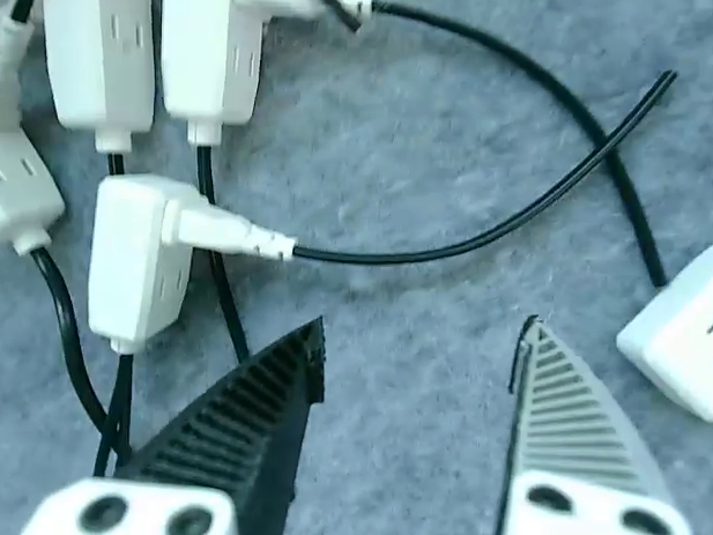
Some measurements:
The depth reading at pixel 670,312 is 150 millimeters.
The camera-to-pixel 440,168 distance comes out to 170 millimeters.
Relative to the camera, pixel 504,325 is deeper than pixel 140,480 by 93 millimeters.
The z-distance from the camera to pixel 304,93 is 175 millimeters.
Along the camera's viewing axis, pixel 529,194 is 166 millimeters out.
